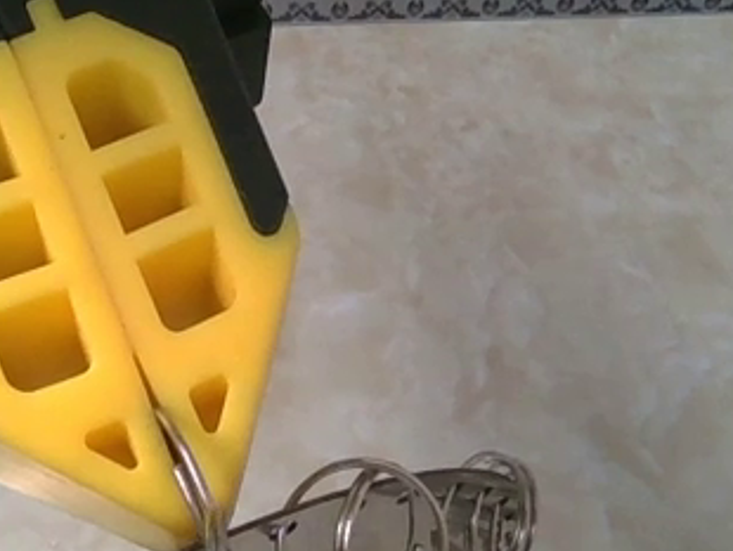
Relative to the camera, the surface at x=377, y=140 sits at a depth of 585 mm.
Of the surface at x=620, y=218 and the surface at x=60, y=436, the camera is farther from the surface at x=620, y=218.
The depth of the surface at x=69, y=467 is 100 mm.
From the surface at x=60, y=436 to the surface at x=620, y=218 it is 500 mm.
